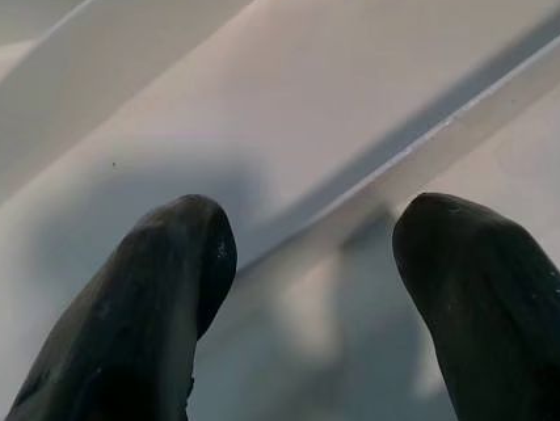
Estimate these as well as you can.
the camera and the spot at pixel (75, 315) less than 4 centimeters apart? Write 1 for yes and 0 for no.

0

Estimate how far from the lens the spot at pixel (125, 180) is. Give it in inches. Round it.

About 6 inches

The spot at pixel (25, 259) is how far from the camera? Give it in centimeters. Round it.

About 16 centimeters

